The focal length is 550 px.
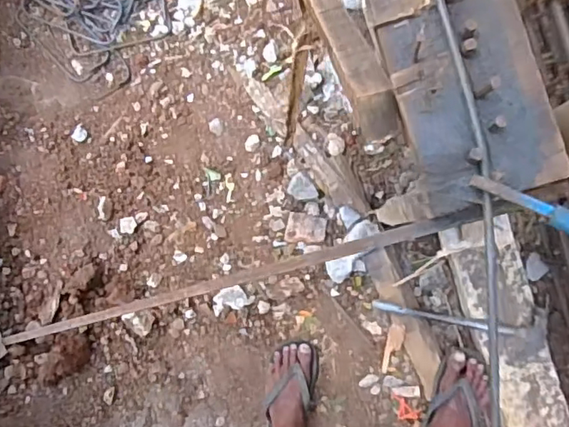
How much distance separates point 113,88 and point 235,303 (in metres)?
0.57

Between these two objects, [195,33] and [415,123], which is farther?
[195,33]

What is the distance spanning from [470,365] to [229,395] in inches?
20.11

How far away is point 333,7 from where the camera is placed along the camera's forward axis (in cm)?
69.4

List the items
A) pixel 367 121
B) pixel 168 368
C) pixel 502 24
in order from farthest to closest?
pixel 168 368 > pixel 367 121 > pixel 502 24

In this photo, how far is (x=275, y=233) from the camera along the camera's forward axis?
1.23 meters

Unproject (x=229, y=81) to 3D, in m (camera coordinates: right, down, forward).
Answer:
(-0.130, -0.303, 1.267)

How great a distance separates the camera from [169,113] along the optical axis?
1260mm

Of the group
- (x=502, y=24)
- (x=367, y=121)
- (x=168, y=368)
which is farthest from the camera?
(x=168, y=368)

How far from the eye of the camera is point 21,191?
3.753 feet

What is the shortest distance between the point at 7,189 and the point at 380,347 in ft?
2.89

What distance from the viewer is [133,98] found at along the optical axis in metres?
1.25

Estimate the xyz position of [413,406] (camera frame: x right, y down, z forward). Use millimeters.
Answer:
(268, 412, 1212)

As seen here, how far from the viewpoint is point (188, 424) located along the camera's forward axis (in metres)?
1.20

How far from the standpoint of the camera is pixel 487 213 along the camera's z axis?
512mm

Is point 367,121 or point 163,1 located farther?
point 163,1

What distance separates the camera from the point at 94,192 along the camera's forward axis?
118.8 centimetres

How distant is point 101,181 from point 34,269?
24.0 centimetres

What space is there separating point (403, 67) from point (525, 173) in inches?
5.76

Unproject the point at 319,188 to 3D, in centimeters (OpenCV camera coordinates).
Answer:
(7.2, -5.5, 121.9)

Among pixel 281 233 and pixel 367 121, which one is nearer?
pixel 367 121

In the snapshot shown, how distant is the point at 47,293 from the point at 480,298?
0.89m

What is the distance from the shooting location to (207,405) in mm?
1214
